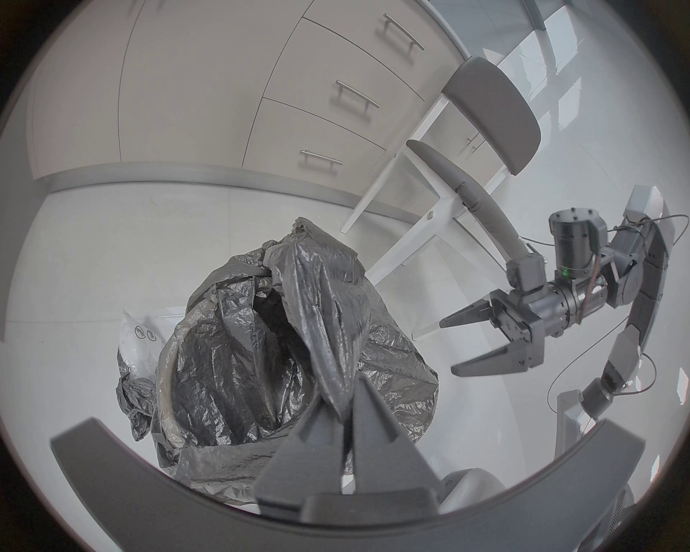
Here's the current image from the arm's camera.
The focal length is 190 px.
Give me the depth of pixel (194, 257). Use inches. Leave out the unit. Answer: 14.8
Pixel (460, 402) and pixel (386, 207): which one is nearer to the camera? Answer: pixel (460, 402)
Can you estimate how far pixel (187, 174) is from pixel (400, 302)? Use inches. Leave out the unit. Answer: 34.7
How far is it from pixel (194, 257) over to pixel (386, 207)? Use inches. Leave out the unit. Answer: 34.0
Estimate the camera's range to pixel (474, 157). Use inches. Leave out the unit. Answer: 27.8
